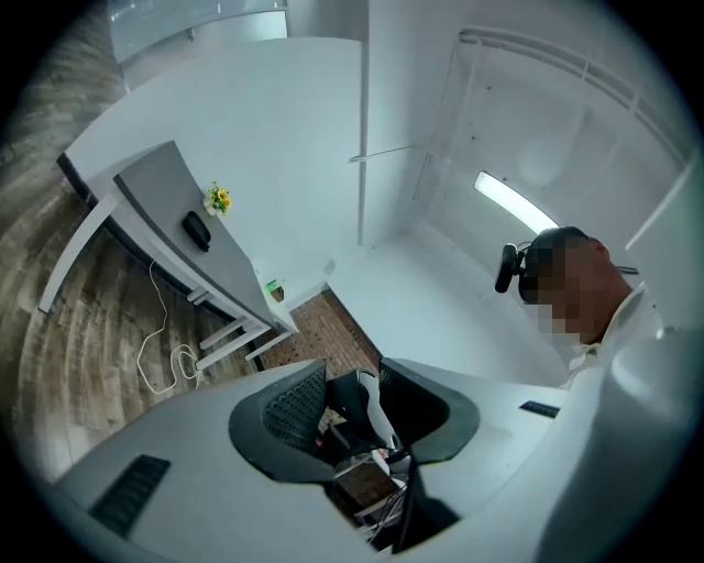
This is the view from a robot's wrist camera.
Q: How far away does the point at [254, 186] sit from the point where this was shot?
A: 1.04m.
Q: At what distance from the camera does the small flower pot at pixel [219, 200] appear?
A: 0.80m.
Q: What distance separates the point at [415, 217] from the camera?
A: 2.41m.
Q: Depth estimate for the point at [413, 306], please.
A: 2.01m.
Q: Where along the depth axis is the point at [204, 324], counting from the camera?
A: 1.30m.
